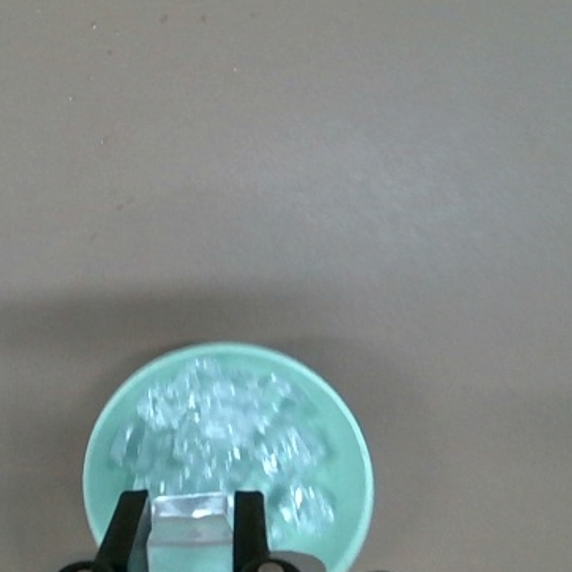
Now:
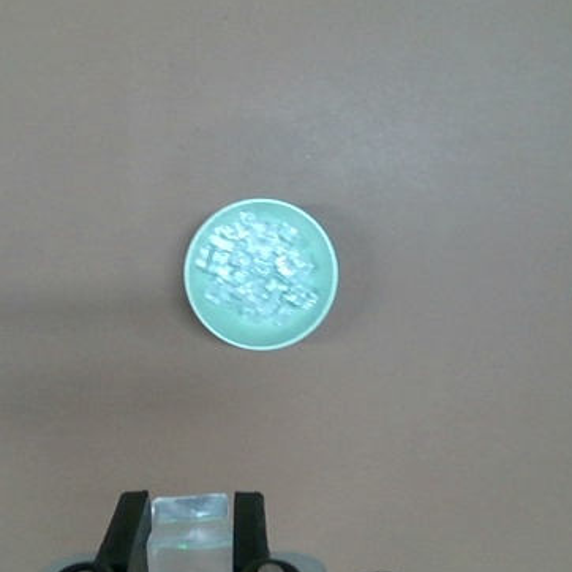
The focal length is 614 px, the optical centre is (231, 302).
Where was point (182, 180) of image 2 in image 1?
[88, 300]
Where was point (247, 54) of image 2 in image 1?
[198, 79]
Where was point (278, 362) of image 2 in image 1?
out of view
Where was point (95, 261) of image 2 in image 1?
out of view
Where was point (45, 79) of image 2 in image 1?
out of view
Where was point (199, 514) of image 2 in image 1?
moved
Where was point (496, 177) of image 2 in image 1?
out of view
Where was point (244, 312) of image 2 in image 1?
hidden
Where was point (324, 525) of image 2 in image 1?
out of view
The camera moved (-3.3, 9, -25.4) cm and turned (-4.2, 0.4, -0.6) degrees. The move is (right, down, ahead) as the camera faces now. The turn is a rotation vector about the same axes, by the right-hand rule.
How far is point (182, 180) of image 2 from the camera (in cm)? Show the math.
Same point in image 1: (88, 300)
Lens distortion: small
With the camera's turn undone = (88, 300) rotated by (4.2, -0.4, 0.6) degrees = (83, 253)
Parallax in x = 83 - 182 = -99 px
Pixels from centre = 83 - 231 = -148 px
Depth = (focal length * move right - pixels from centre * move ahead) / parallax = (614 * (-3.3) - (-148) * (-25.4)) / (-99) = (-2026.2 - 3759.2) / (-99) = -5785.4 / (-99) = 58.4 cm
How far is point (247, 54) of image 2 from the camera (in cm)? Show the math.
Same point in image 1: (198, 79)
Lens distortion: small
With the camera's turn undone = (198, 79) rotated by (4.2, -0.4, 0.6) degrees = (195, 26)
Parallax in x = 195 - 247 = -52 px
Pixels from centre = 195 - 231 = -36 px
Depth = (focal length * move right - pixels from centre * move ahead) / parallax = (614 * (-3.3) - (-36) * (-25.4)) / (-52) = (-2026.2 - 914.4) / (-52) = -2940.6 / (-52) = 56.5 cm
